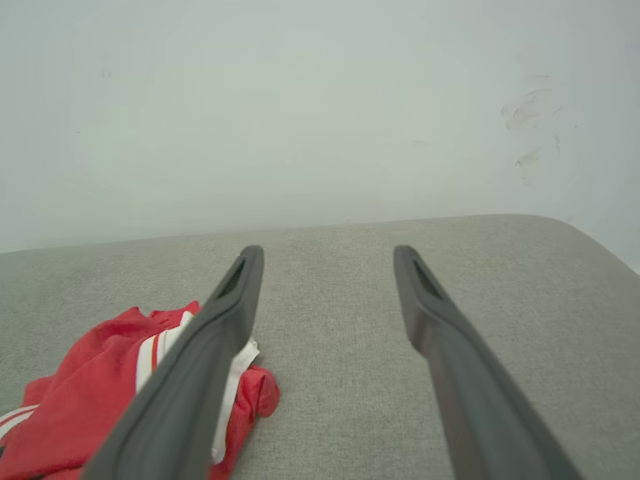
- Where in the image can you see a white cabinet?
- I don't see the white cabinet anywhere in the frame.
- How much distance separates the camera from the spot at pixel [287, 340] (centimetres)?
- The spot at pixel [287, 340] sits 29.9cm from the camera.
